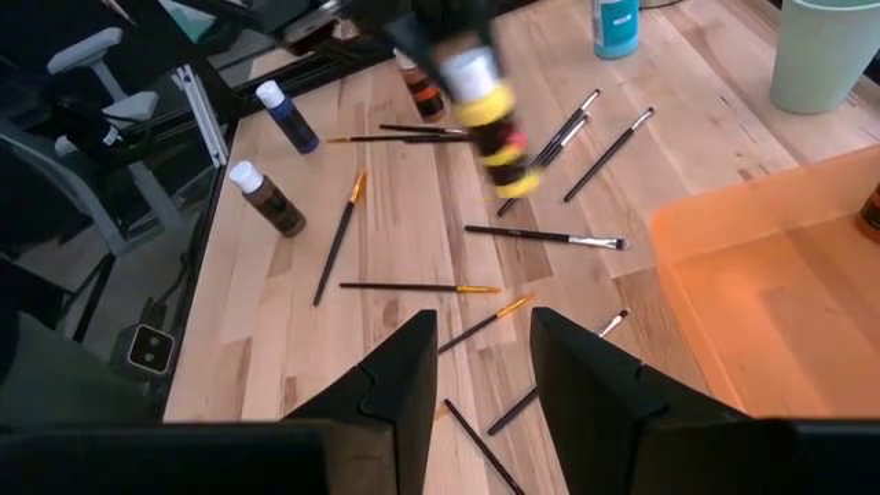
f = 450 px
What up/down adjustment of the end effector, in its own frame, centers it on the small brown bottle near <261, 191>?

down 2.1in

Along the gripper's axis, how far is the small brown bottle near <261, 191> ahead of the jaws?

14.1in

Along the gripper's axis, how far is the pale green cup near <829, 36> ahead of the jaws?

10.7in

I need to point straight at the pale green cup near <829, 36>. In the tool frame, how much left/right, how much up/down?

right 10.8in / up 3.4in

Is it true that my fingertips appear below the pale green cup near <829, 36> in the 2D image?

yes

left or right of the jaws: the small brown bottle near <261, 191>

left

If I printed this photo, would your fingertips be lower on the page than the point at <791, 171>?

yes

